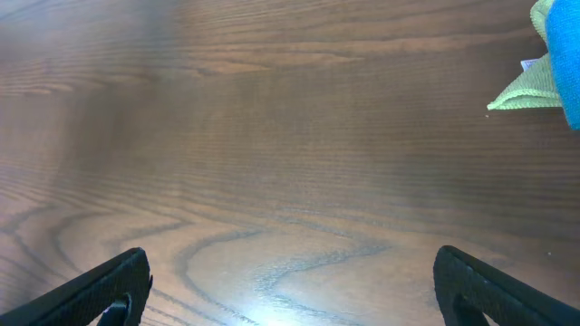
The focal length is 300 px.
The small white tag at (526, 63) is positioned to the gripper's right.
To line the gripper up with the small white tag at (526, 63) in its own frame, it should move 19.4 centimeters to the right and 4.5 centimeters up.
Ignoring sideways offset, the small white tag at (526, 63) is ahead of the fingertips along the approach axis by 17.9 centimeters.
